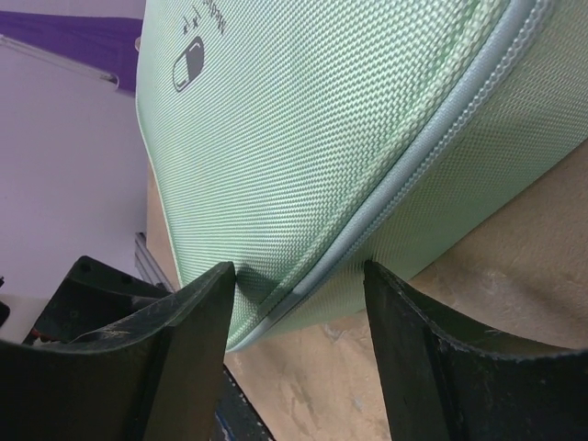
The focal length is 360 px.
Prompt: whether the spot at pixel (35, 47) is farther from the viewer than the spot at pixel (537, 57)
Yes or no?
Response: yes

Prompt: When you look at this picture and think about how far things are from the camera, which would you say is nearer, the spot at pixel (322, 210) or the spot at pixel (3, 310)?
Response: the spot at pixel (322, 210)

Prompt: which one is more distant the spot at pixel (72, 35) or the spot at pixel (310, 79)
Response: the spot at pixel (72, 35)

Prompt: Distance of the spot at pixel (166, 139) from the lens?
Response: 20.2 cm

